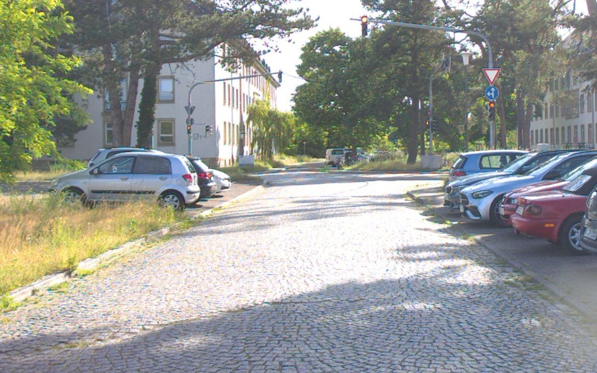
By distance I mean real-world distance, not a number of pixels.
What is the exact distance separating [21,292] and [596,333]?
20.6 feet

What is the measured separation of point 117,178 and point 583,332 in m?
15.9

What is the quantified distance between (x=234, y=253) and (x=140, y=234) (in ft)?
11.0

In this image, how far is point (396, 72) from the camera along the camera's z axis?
64.1 m

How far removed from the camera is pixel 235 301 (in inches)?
338

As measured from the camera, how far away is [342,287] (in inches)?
368

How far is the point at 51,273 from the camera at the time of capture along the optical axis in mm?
10938

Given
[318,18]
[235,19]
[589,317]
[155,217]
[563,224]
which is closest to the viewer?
[589,317]

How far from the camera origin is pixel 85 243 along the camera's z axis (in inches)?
528

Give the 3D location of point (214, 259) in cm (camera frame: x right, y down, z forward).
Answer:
(-120, 101, 1213)

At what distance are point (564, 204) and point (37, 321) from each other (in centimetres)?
744

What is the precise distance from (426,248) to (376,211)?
7.86 metres

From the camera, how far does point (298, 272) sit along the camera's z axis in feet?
34.6

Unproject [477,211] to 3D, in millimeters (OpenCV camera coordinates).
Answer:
(3664, 503, 16626)

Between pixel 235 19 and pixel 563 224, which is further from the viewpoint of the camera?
pixel 235 19

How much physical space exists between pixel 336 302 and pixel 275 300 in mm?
620

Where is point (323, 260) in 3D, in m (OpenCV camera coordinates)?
(0.35, 0.98, 11.54)

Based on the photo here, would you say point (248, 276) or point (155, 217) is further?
point (155, 217)

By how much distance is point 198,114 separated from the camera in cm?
7054

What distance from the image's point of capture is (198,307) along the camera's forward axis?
8.43 metres

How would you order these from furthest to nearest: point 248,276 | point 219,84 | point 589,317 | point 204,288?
1. point 219,84
2. point 248,276
3. point 204,288
4. point 589,317

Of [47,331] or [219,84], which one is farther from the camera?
[219,84]

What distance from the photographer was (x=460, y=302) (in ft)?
27.7
